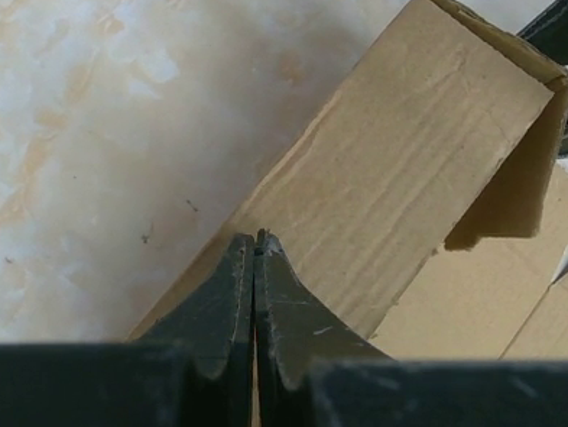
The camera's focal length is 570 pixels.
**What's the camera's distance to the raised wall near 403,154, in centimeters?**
The distance from the camera to the raised wall near 403,154 is 15.8 cm.

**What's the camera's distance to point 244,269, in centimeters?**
The distance from the camera to point 244,269 is 11.6 cm.

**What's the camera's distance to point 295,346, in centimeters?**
The distance from the camera to point 295,346 is 7.9 cm.

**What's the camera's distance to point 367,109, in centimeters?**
The distance from the camera to point 367,109 is 16.0 cm.

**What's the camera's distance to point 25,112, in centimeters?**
The distance from the camera to point 25,112 is 21.8 cm.

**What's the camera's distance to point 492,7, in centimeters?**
The distance from the camera to point 492,7 is 27.3 cm.

